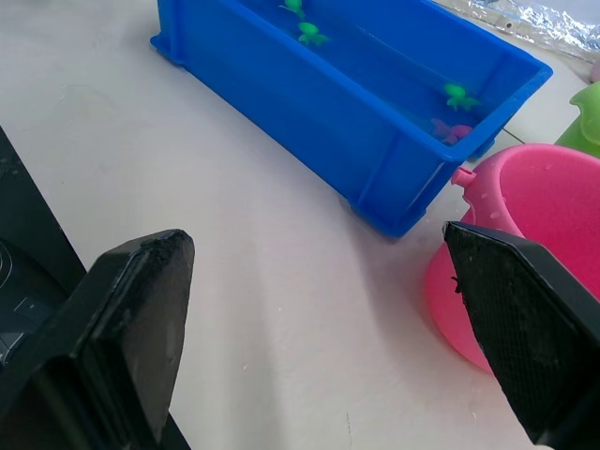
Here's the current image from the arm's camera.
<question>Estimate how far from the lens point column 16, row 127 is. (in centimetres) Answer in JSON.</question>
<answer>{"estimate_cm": 25.0}</answer>
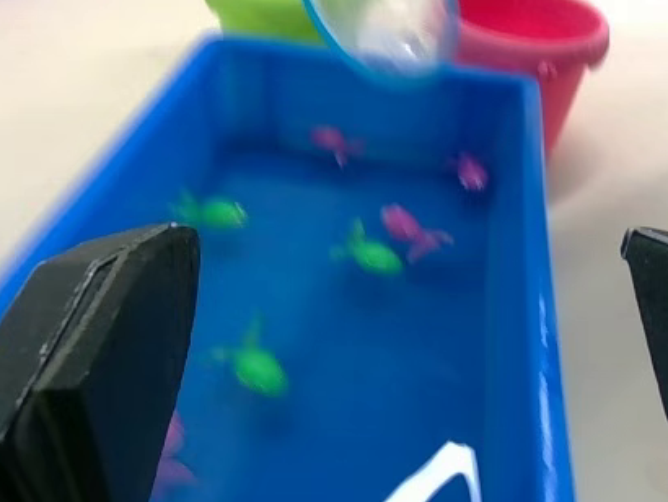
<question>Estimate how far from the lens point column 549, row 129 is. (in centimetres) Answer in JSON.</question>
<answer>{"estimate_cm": 39.8}</answer>
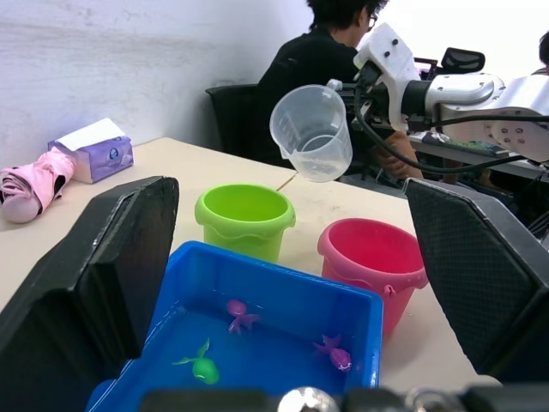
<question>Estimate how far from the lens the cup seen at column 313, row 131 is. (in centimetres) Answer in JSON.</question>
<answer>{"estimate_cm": 42.6}</answer>
